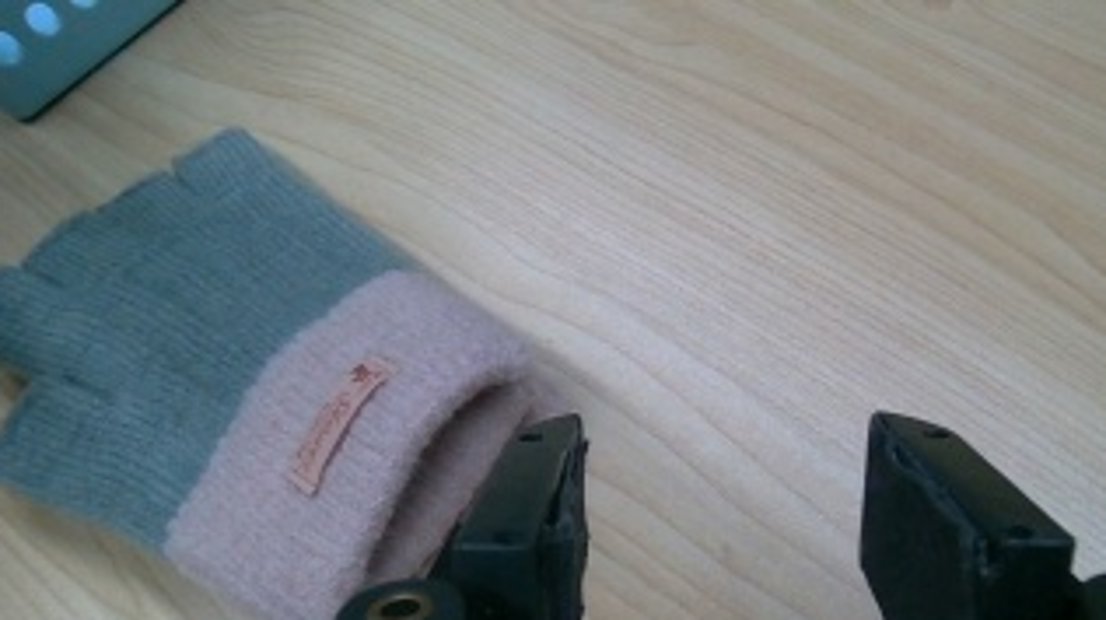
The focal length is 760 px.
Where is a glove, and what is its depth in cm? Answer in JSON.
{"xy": [278, 397], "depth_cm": 16.7}
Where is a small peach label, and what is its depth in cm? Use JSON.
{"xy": [376, 369], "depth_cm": 16.4}
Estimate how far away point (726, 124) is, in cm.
24.1
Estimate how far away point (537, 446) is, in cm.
9.7
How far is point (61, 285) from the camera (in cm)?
21.1
